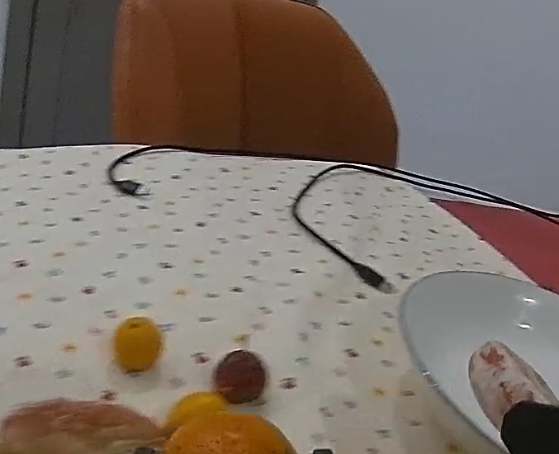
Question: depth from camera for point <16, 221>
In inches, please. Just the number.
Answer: 15.3

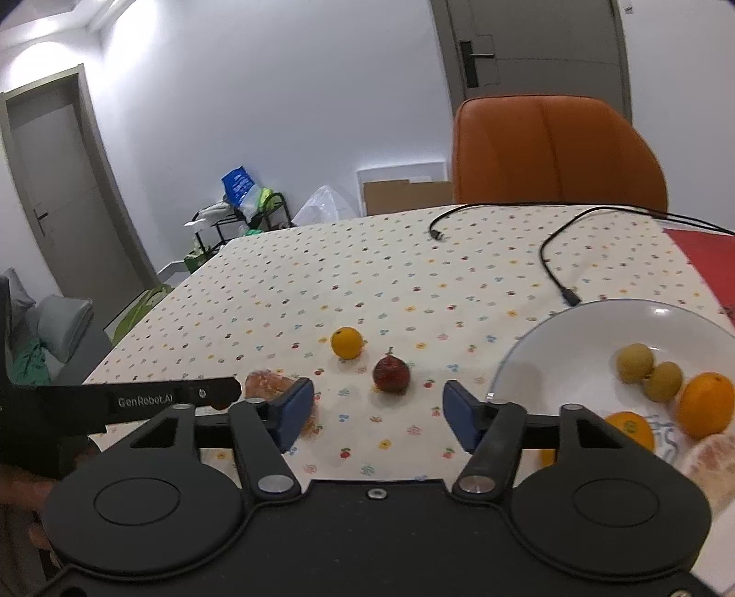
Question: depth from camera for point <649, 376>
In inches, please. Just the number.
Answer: 6.5

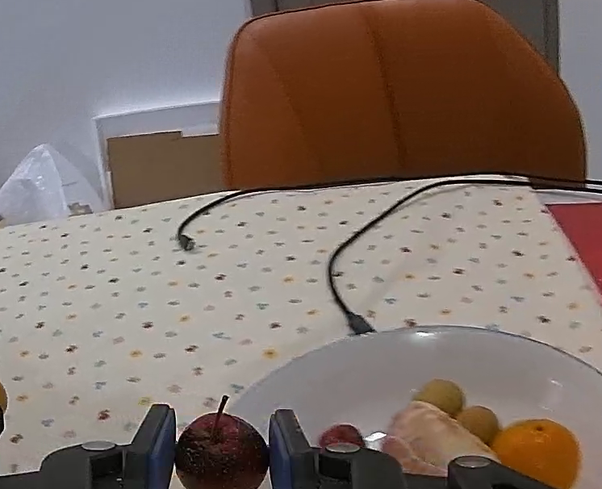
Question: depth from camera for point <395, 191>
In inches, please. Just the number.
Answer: 22.0

